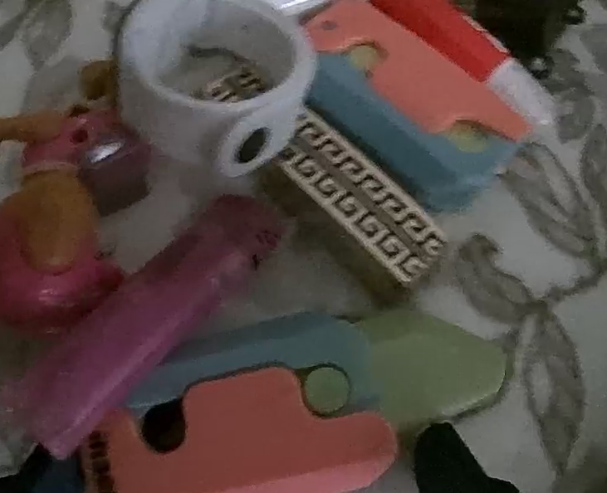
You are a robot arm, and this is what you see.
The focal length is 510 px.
Question: If I drew a straight line from the purple bar at <148, 318> to point <11, 38>, how long would it be? Use a full sentence.
Answer: Measured point to point, the purple bar at <148, 318> and point <11, 38> are 14.5 cm apart.

Question: Which is the closer of the two, point <160, 157> or the purple bar at <148, 318>? Use a full sentence.
Answer: Comparing point <160, 157> with the purple bar at <148, 318>, the nearer to the camera is the purple bar at <148, 318>.

Question: How far is point <26, 286> from where the picture was taken? Use a full sentence.
Answer: From the viewpoint of this photo, point <26, 286> is 10.4 cm away.

